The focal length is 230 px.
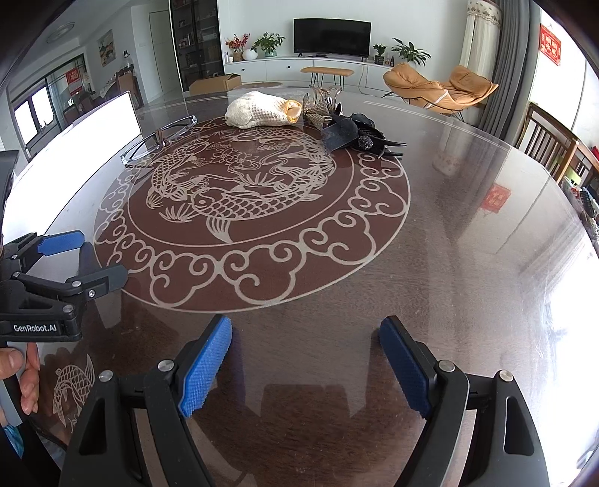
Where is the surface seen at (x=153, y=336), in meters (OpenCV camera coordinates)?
(-0.093, 0.049, 0.115)

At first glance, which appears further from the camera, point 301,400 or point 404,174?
point 404,174

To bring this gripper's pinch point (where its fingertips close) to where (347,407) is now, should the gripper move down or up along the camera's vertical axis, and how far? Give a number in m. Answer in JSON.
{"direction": "down", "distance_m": 0.038}

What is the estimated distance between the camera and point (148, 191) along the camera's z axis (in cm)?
20.2

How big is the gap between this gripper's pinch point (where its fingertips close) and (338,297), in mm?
24

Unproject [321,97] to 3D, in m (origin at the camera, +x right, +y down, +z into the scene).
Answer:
(0.024, -0.213, 0.253)

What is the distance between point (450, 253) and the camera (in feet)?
0.496

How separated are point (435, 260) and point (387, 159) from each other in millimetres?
137

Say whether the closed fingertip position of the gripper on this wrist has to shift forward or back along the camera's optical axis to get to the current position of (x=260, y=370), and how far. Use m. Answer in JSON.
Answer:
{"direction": "back", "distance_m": 0.021}

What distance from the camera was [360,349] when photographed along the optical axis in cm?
11.4

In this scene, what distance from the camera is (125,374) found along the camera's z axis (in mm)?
98

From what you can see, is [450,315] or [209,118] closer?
[450,315]

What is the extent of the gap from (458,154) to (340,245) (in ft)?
0.885

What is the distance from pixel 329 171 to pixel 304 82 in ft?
9.085

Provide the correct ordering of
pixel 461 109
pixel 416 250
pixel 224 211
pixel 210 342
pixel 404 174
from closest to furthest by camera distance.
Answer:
1. pixel 210 342
2. pixel 416 250
3. pixel 224 211
4. pixel 404 174
5. pixel 461 109

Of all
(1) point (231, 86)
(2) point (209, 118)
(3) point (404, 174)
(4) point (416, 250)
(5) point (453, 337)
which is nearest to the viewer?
(5) point (453, 337)

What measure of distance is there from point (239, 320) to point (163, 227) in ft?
0.363

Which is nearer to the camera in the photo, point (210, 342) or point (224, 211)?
point (210, 342)

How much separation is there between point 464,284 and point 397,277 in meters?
0.055

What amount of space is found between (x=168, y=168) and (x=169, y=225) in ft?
0.362

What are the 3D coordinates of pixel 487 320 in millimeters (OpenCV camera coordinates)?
(128, 44, 118)

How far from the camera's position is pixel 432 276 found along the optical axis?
5.50 inches

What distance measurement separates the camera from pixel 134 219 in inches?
6.96

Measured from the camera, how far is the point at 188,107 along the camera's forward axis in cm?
39.6

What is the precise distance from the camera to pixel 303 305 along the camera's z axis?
0.426 ft

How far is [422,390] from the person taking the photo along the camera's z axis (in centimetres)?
6.3

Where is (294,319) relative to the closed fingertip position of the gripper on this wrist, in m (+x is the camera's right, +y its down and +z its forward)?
(-0.006, -0.002, -0.004)
